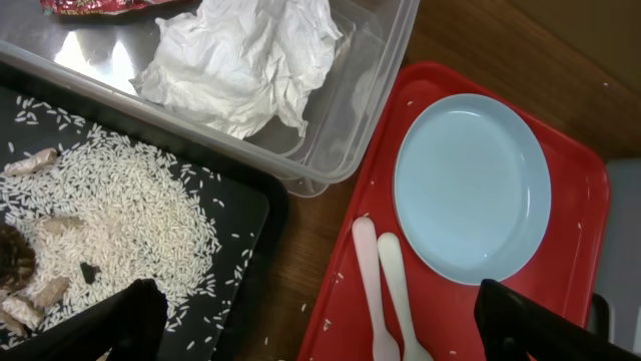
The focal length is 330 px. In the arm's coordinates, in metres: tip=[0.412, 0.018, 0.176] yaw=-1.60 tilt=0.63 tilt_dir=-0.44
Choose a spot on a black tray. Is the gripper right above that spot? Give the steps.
Black tray: pixel (254, 214)
Spot straight below the gripper: (258, 245)
Offset right in the image: about -0.004 m
Offset up in the image: about 0.026 m
Image right, in the arm's axes = (cos(yaw), sin(yaw)) = (cos(-1.60), sin(-1.60)) = (-0.029, -1.000)
Image up, in the arm's axes = (-sin(yaw), cos(yaw)) = (1.000, -0.029)
Move = offset right * image right + offset up * image up = -0.004 * (-0.029, -1.000) + 0.026 * (1.000, -0.029) = (0.026, 0.003) m
Target = tip + move = (0.412, 0.018) + (0.026, 0.003) = (0.438, 0.021) m
Distance to move = sqrt(0.026^2 + 0.003^2) = 0.026 m
Lined up (within 0.02 m)? 0.026 >= 0.02, so no
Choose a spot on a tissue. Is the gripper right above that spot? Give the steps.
Tissue: pixel (238, 66)
Spot straight below the gripper: (258, 245)
Offset right in the image: about -0.023 m
Offset up in the image: about 0.132 m
Image right, in the arm's axes = (cos(yaw), sin(yaw)) = (cos(-1.60), sin(-1.60)) = (-0.029, -1.000)
Image up, in the arm's axes = (-sin(yaw), cos(yaw)) = (1.000, -0.029)
Move = offset right * image right + offset up * image up = -0.023 * (-0.029, -1.000) + 0.132 * (1.000, -0.029) = (0.133, 0.019) m
Target = tip + move = (0.412, 0.018) + (0.133, 0.019) = (0.545, 0.037) m
Distance to move = sqrt(0.133^2 + 0.019^2) = 0.134 m
Lined up (within 0.02 m)? 0.134 >= 0.02, so no
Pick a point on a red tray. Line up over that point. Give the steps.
Red tray: pixel (555, 279)
Spot straight below the gripper: (258, 245)
Offset right in the image: about 0.325 m
Offset up in the image: about -0.042 m
Image right, in the arm's axes = (cos(yaw), sin(yaw)) = (cos(-1.60), sin(-1.60)) = (-0.029, -1.000)
Image up, in the arm's axes = (-sin(yaw), cos(yaw)) = (1.000, -0.029)
Move = offset right * image right + offset up * image up = 0.325 * (-0.029, -1.000) + (-0.042) * (1.000, -0.029) = (-0.051, -0.324) m
Target = tip + move = (0.412, 0.018) + (-0.051, -0.324) = (0.361, -0.306) m
Distance to move = sqrt((-0.051)^2 + (-0.324)^2) = 0.328 m
Lined up before moving (within 0.02 m)? 0.328 >= 0.02, so no
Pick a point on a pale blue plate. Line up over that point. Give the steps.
Pale blue plate: pixel (473, 196)
Spot straight below the gripper: (258, 245)
Offset right in the image: about 0.216 m
Offset up in the image: about 0.047 m
Image right, in the arm's axes = (cos(yaw), sin(yaw)) = (cos(-1.60), sin(-1.60)) = (-0.029, -1.000)
Image up, in the arm's axes = (-sin(yaw), cos(yaw)) = (1.000, -0.029)
Move = offset right * image right + offset up * image up = 0.216 * (-0.029, -1.000) + 0.047 * (1.000, -0.029) = (0.041, -0.217) m
Target = tip + move = (0.412, 0.018) + (0.041, -0.217) = (0.453, -0.199) m
Distance to move = sqrt(0.041^2 + (-0.217)^2) = 0.221 m
Lined up before moving (within 0.02 m)? 0.221 >= 0.02, so no
